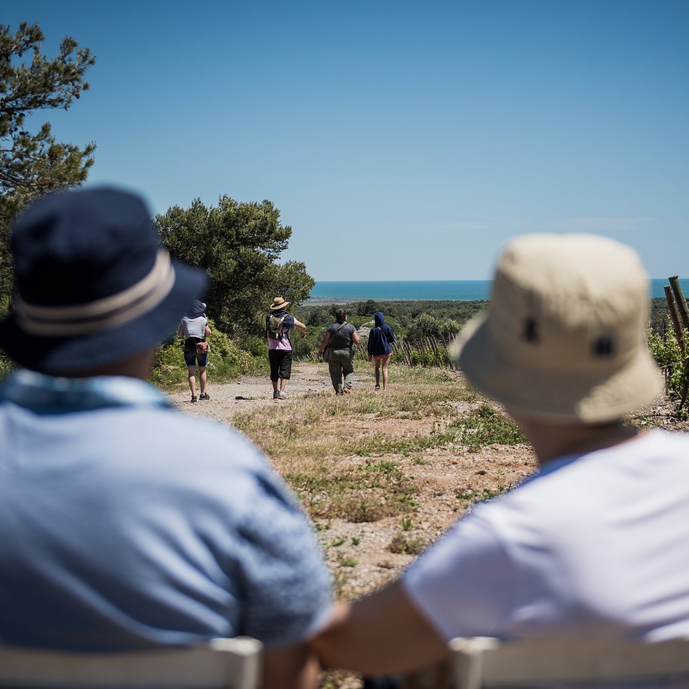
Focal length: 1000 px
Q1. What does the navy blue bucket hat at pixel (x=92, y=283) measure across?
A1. The navy blue bucket hat at pixel (x=92, y=283) is roughly 0.27 m across.

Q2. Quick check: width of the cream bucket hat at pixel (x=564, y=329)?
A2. For the cream bucket hat at pixel (x=564, y=329), the width is 0.26 m.

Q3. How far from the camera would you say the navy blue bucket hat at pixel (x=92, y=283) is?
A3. From where the picture was taken, the navy blue bucket hat at pixel (x=92, y=283) is about 1.39 m away.

